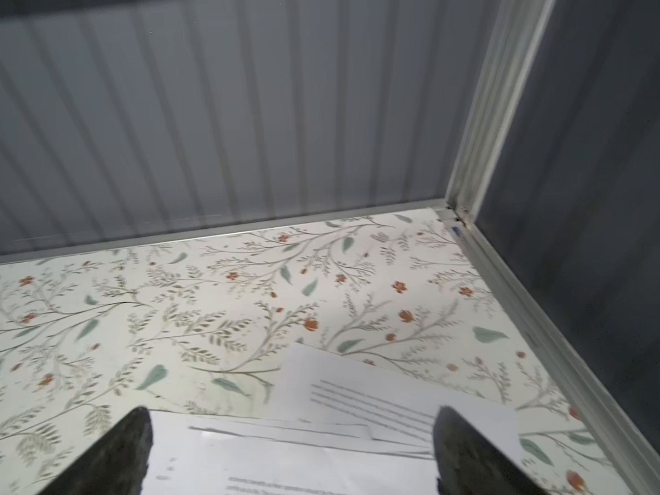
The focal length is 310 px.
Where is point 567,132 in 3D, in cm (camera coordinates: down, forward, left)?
(-11.3, 35.6, -24.7)

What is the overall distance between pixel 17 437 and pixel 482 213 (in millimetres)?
624

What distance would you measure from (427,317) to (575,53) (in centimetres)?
28.9

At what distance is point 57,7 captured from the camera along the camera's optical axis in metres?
0.287

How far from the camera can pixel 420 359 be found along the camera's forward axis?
0.319 metres

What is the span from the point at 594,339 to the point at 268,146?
0.431m

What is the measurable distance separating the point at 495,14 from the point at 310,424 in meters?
0.466

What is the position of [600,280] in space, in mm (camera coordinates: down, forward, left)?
(31, 339, -265)

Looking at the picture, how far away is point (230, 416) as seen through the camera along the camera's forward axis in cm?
27.4

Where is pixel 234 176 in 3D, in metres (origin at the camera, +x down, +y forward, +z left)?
(-0.100, 0.448, 0.147)

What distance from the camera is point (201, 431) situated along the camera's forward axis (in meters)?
0.262

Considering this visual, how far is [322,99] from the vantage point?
40.4 centimetres

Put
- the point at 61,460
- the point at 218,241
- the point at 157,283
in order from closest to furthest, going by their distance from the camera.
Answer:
1. the point at 61,460
2. the point at 157,283
3. the point at 218,241

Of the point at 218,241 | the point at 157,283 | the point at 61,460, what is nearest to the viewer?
the point at 61,460

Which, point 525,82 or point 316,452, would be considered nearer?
point 316,452

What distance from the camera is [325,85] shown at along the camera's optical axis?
0.394 meters

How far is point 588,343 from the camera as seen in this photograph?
0.360m

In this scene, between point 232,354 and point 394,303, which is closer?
point 232,354

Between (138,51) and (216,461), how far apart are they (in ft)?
1.329

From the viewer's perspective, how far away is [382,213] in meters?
0.485

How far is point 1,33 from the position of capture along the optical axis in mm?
288

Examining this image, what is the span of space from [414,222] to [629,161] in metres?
0.220

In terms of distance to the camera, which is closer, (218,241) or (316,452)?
(316,452)
